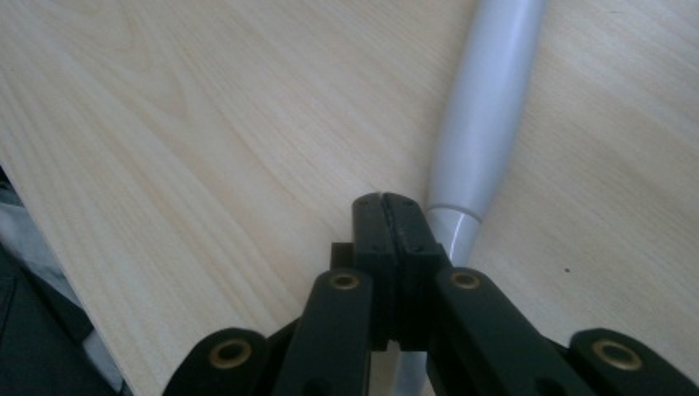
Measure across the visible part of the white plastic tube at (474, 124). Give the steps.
True size ≈ 2.4 cm
Edge pixels: (446, 117), (514, 136)
Size in the image = sqrt((514 - 446)^2 + (136 - 117)^2) = 71 px
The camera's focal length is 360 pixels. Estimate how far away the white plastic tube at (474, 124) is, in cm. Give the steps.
Distance = focal length * true size / size in the image = 360 * 2.4 / 71 = 12.2 cm
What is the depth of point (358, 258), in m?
0.075
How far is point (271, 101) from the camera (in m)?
0.142
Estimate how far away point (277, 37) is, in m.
0.154
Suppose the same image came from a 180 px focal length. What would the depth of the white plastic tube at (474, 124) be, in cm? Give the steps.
Distance = focal length * true size / size in the image = 180 * 2.4 / 71 = 6.1 cm
